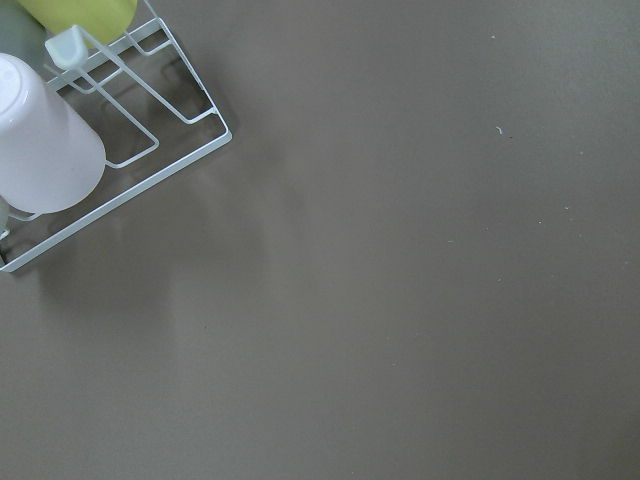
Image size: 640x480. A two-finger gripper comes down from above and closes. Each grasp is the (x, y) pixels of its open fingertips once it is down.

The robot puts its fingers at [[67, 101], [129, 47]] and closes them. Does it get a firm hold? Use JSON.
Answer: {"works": true}

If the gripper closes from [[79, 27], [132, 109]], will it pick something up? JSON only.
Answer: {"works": true}

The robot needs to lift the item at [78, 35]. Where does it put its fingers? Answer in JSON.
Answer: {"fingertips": [[70, 90], [118, 48]]}

